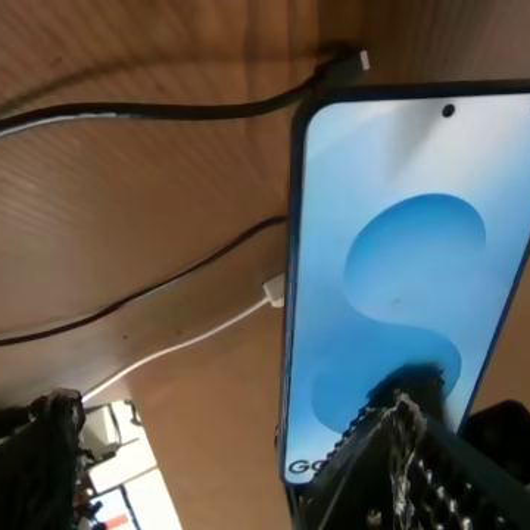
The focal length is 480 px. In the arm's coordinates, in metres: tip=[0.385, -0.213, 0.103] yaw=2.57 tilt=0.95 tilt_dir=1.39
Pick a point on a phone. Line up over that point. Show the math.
Phone: at (432, 252)
Going straight down, the gripper lands at: (36, 20)
Error right in the image ≈ 0.071 m
Error up in the image ≈ -0.031 m
Image right, in the arm's axes = (cos(yaw), sin(yaw)) = (cos(2.57), sin(2.57)) = (-0.841, 0.541)
Image up, in the arm's axes = (-sin(yaw), cos(yaw)) = (-0.541, -0.841)
Move = error right × image right + error up × image up = 0.071 × (-0.841, 0.541) + (-0.031) × (-0.541, -0.841) = (-0.043, 0.064) m
New position = tip + move = (0.385, -0.213) + (-0.043, 0.064) = (0.342, -0.149) m
Distance to move = √((-0.043)² + 0.064²) = 0.077 m
Lined up before moving (within 0.02 m)? 0.077 ≥ 0.02, so no
